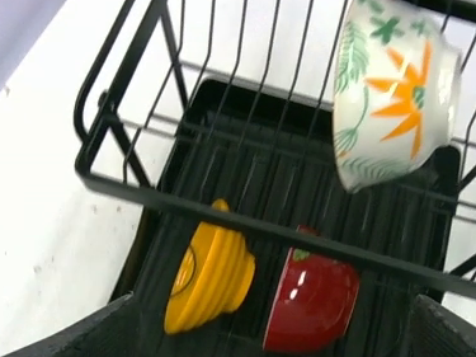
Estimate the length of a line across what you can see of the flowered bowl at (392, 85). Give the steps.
True span ≈ 9.8 cm
Opposite edges: (387, 180), (404, 2)
Span in pixels = √((404 - 387)² + (180 - 2)²) = 179 px
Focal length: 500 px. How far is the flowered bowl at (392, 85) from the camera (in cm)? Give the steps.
Distance from the camera = focal length × true span / span in pixels = 500 × 9.8 / 179 = 27.4 cm
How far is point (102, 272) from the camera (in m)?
0.54
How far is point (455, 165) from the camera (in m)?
0.52
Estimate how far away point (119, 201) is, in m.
0.57
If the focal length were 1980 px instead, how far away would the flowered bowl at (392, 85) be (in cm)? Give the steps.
Distance from the camera = focal length × true span / span in pixels = 1980 × 9.8 / 179 = 108.4 cm
